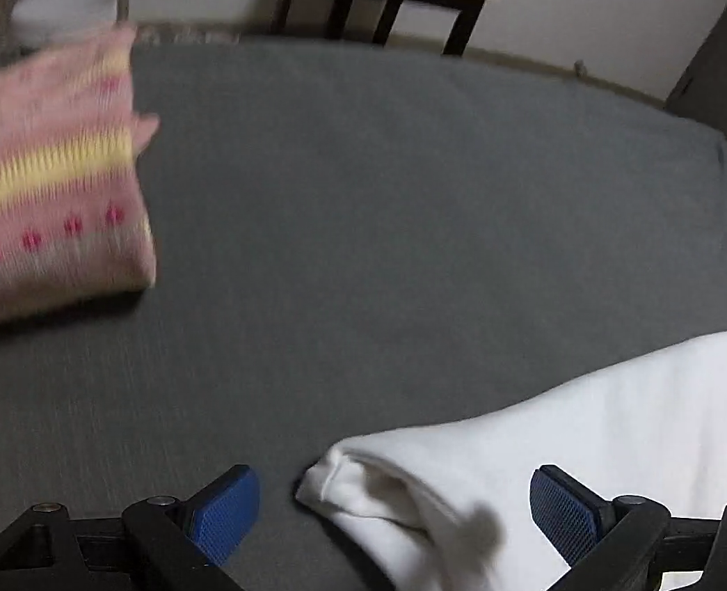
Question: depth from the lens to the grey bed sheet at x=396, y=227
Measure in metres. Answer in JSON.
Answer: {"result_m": 0.28}

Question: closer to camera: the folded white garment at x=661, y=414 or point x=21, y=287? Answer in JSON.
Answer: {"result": "point x=21, y=287"}

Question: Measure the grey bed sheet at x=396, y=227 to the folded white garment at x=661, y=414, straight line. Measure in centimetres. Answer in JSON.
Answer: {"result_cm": 18}

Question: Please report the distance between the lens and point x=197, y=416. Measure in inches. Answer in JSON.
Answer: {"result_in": 7}

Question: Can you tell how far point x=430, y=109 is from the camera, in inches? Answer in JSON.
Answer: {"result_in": 15}

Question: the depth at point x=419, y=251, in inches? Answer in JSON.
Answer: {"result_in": 11}

